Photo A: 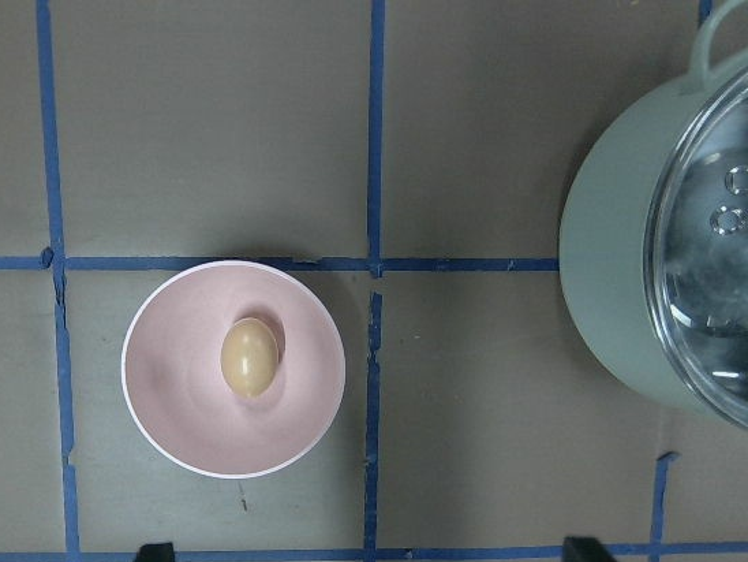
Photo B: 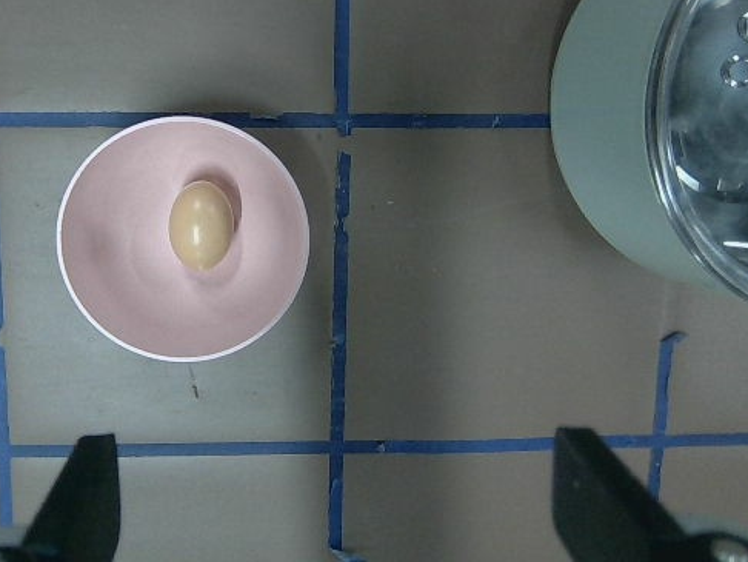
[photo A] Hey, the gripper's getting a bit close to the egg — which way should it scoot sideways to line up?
left
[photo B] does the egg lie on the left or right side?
left
